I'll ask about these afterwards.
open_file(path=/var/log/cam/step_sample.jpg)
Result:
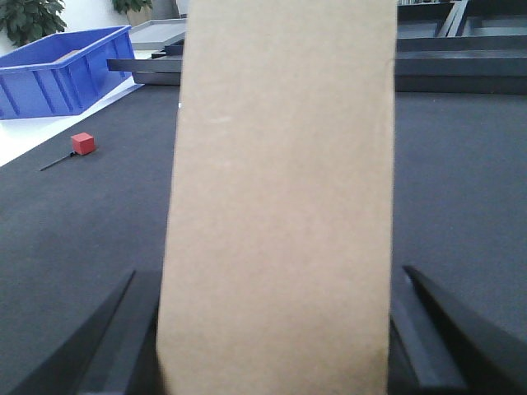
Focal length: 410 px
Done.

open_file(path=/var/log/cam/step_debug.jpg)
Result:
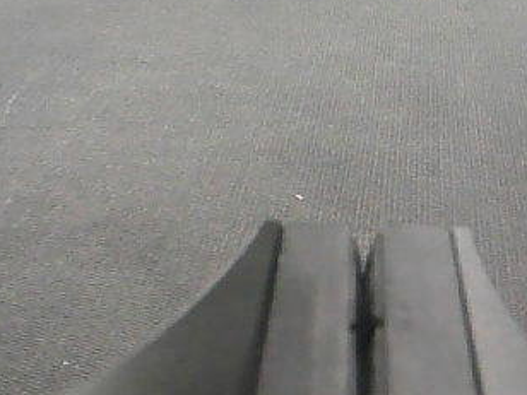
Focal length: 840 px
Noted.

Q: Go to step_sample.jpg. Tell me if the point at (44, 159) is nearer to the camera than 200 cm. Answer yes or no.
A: Yes
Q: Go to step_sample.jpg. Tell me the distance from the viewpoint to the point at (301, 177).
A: The camera is 8.6 cm from the point at (301, 177).
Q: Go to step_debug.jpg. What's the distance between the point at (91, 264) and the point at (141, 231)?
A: approx 2.4 cm
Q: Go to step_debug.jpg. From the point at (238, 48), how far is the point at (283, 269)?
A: About 37.5 cm.
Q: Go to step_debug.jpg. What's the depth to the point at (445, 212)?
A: 34.9 cm or so.
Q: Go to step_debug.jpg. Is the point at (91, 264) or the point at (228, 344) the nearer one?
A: The point at (228, 344) is closest.
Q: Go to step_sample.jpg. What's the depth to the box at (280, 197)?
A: That's 8.7 cm.
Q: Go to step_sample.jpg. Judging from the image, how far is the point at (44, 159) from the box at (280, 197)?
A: It comes to 99.0 cm.
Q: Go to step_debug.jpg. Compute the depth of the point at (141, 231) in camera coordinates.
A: Roughly 32.7 cm from the viewpoint.
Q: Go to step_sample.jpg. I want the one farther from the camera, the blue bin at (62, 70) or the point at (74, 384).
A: That's the blue bin at (62, 70).
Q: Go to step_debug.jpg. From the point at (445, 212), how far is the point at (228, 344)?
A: It's about 27.3 cm.
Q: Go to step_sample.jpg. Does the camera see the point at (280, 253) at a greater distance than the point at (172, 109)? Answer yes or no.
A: No
